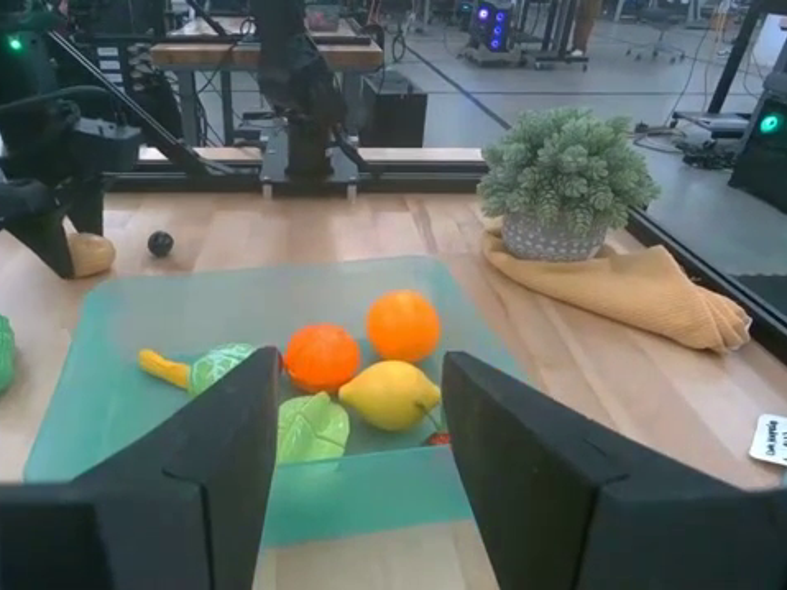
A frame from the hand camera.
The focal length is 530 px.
- Which is farther from the fingertips of the gripper in this image, the lemon or the tan cloth at <633, 286>?
= tan cloth
- Moving the tan cloth at <633, 286> toward the shallow translucent teal-green plastic tupperware: is that a move to the left or to the right in this view?
= left
- When the tan cloth at <633, 286> is moved over to the shallow translucent teal-green plastic tupperware, does it end up farther from the camera or closer to it?
= closer
- Up or down: where is the shallow translucent teal-green plastic tupperware in the image relative to the lemon?
= down
